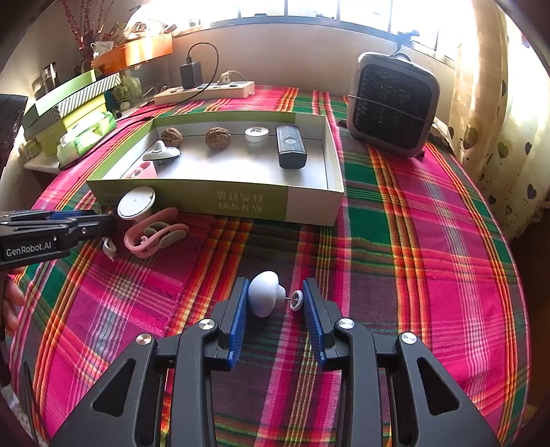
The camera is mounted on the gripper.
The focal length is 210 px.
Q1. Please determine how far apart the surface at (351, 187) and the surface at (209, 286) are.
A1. roughly 6.1 inches

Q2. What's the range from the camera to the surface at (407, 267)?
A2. 5.4 inches, roughly.

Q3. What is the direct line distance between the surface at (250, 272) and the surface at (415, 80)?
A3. About 10.8 inches, straight-line.

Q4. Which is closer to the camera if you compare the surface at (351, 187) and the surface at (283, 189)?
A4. Going with the surface at (283, 189).

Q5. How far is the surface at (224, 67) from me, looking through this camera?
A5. I'd say 19.0 inches.

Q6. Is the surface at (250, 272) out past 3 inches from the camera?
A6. Yes.

